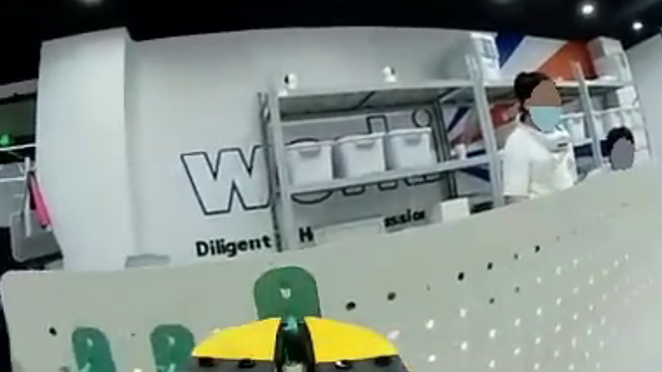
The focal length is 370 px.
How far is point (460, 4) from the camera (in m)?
3.158
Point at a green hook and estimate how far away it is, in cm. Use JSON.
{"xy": [287, 292], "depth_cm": 13.5}
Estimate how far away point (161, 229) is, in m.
2.460
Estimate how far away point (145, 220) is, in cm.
244.7
